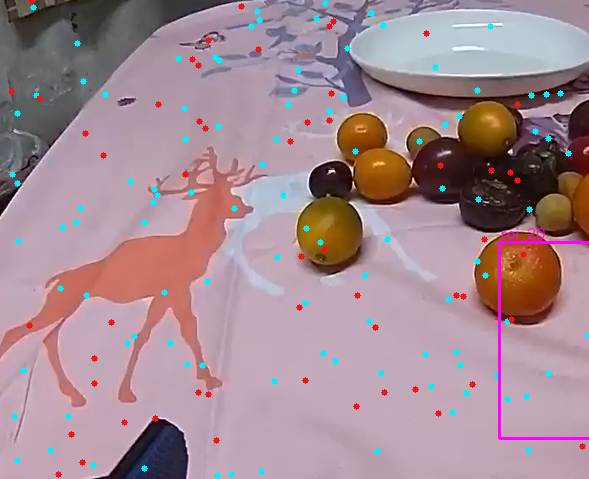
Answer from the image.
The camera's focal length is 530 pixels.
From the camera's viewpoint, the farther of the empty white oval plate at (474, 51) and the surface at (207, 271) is the empty white oval plate at (474, 51).
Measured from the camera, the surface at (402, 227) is 12 inches away.
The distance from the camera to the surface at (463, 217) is 12 inches.
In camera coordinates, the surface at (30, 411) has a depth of 10 inches.
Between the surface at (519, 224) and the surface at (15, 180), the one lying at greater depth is the surface at (15, 180).
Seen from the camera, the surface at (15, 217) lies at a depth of 17 inches.
